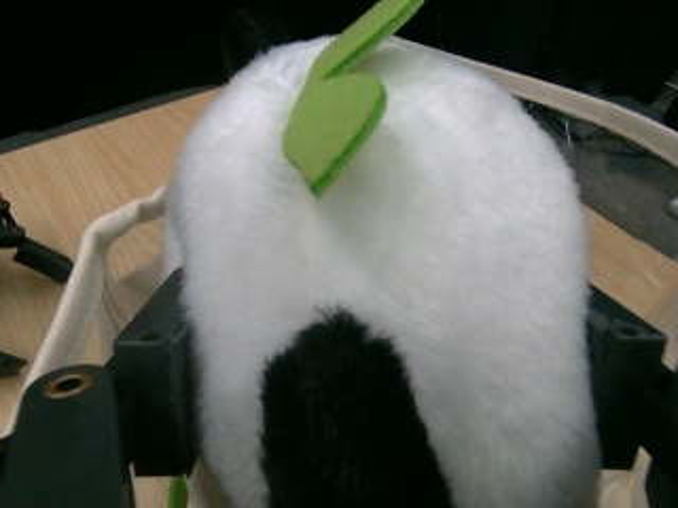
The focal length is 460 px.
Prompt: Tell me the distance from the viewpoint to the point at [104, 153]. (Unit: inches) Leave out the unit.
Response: 18.1

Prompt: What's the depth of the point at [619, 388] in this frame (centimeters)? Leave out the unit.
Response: 7.3

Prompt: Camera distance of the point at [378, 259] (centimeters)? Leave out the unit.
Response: 7.1

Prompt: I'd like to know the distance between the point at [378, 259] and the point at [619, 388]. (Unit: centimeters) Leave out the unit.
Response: 4.3

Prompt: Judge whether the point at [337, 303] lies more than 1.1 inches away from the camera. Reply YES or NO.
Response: YES

